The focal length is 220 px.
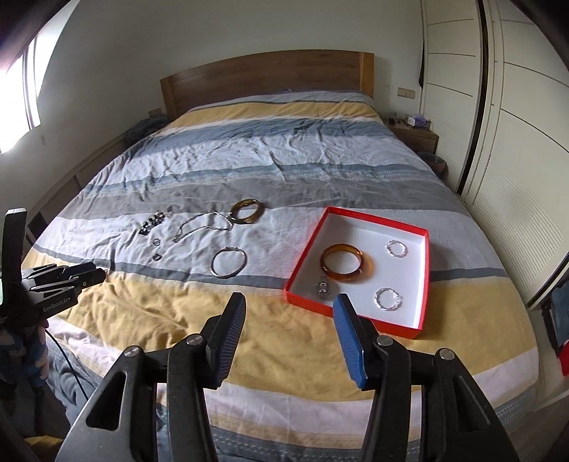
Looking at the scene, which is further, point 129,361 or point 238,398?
point 238,398

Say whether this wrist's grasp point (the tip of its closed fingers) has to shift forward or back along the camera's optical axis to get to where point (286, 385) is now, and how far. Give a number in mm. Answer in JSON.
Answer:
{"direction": "forward", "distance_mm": 104}

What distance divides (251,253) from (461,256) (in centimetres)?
42.4

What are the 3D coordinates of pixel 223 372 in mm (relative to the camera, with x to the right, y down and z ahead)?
(-24, 48, 68)

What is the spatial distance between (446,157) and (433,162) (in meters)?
0.130

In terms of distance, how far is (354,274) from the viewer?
340 mm

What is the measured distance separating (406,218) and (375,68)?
5.569ft

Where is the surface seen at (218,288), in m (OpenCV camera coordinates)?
(-0.120, 0.078, 0.352)

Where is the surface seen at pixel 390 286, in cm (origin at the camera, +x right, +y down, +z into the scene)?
(16.5, 7.2, 32.7)

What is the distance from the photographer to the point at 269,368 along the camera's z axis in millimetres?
252

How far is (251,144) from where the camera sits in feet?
2.815

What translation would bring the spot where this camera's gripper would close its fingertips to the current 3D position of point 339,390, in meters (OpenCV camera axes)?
(0.060, 0.148, 0.093)

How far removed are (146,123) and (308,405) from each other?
7.707 ft

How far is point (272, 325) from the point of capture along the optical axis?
0.979 feet

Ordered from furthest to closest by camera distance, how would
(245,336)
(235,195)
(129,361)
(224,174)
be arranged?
(224,174), (235,195), (245,336), (129,361)

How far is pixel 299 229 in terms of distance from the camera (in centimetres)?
43.3

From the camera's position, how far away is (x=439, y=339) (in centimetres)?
24.4

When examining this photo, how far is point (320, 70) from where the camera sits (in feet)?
4.356

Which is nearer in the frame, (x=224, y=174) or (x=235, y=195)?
(x=235, y=195)

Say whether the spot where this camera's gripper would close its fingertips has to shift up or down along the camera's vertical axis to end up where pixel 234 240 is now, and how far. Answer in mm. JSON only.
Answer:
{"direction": "up", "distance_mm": 39}

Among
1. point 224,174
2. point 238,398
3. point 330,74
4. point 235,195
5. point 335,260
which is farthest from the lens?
point 330,74

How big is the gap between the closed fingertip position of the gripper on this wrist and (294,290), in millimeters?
208

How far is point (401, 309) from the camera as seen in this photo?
295 millimetres

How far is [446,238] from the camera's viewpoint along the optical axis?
1.269 ft

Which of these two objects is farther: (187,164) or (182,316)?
(187,164)

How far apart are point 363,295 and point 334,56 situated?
180.4 centimetres

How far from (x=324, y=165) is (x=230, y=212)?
33.8 cm
